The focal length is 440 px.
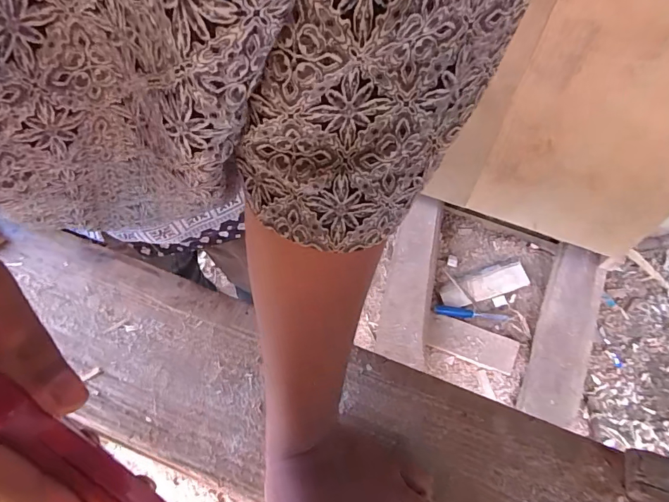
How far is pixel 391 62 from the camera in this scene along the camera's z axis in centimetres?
16.8

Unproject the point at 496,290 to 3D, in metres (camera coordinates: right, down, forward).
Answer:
(0.457, 0.113, 1.259)

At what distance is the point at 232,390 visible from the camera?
407 millimetres

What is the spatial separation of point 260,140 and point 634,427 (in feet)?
4.44

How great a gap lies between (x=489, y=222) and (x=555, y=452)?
1044 millimetres

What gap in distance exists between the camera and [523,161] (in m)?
1.01

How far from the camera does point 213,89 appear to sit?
14.6 centimetres

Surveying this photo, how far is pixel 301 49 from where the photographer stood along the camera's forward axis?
6.02 inches

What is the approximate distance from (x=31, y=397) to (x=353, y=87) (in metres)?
0.17

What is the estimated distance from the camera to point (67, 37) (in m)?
0.19

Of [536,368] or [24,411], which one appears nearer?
[24,411]

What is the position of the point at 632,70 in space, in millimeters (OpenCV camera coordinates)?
(519, -314, 777)

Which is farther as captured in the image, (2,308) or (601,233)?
(601,233)

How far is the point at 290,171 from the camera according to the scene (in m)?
0.20

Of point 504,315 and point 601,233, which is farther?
point 504,315

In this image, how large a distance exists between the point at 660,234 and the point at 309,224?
1637 mm

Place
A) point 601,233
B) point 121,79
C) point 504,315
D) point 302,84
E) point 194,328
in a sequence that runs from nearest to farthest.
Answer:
point 302,84, point 121,79, point 194,328, point 601,233, point 504,315

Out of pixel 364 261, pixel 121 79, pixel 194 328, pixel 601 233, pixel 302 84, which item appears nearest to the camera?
pixel 302 84

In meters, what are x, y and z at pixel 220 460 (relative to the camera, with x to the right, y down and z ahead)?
(-0.096, 0.177, 0.376)

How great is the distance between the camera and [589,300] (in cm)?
124.7

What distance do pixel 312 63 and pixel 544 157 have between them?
0.97 meters

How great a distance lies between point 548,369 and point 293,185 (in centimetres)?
112.8

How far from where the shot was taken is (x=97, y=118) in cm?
22.8
